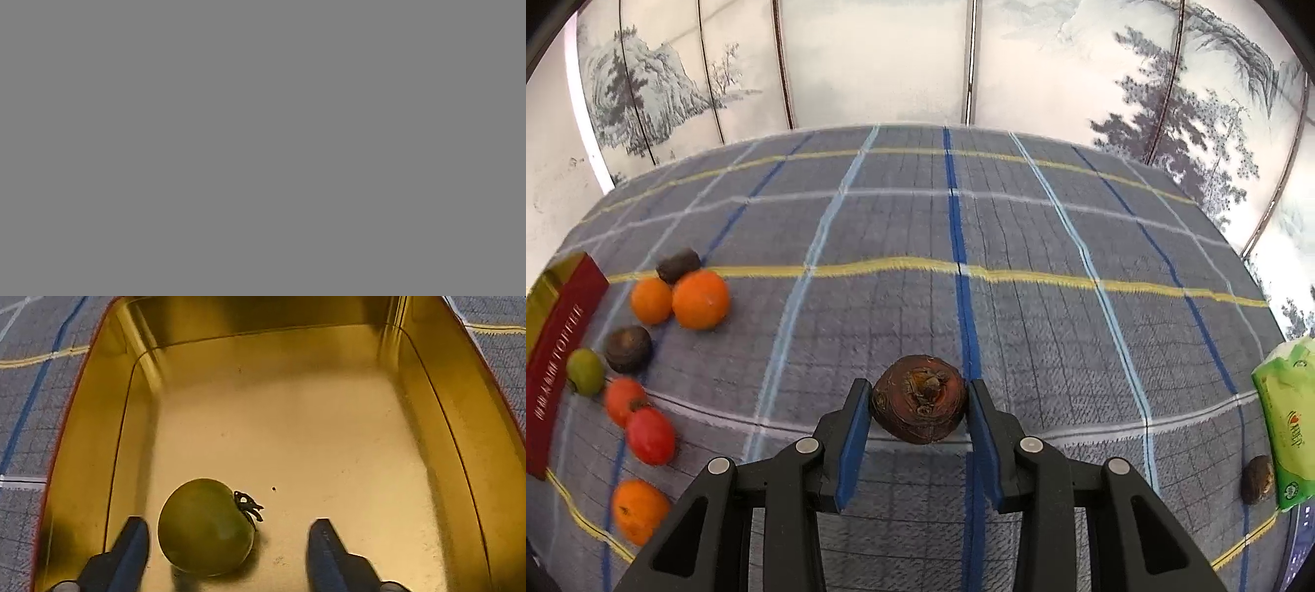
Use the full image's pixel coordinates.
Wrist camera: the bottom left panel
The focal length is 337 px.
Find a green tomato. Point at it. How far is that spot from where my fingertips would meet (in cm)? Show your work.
Where the fingertips would meet: at (225, 524), depth: about 13.1 cm
Green tomato: at (207, 527), depth: about 11.3 cm
Forward = object depth - fingertip depth = 11.3 - 13.1 = -1.8 cm
Right of the fingertips: about -0.6 cm
Down from the fingertips: about -0.3 cm
Straight-line distance = sqrt(forward^2 + right^2 + down^2) = sqrt((-1.8)^2 + (-0.6)^2 + (-0.3)^2) = 1.9 cm
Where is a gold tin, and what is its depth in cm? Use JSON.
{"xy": [483, 373], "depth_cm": 10.7}
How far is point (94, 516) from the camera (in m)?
0.140
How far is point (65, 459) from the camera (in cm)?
12.4
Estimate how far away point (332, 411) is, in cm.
16.5
